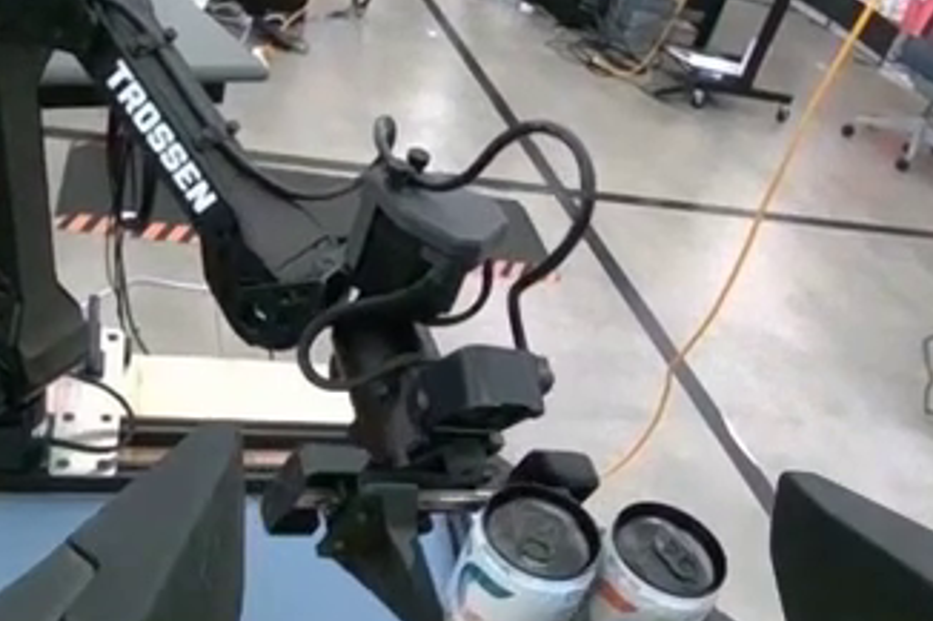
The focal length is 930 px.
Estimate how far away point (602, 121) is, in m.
4.13
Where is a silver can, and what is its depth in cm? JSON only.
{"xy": [656, 582], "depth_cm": 39.3}
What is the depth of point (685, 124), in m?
4.44
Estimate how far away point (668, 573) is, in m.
0.40
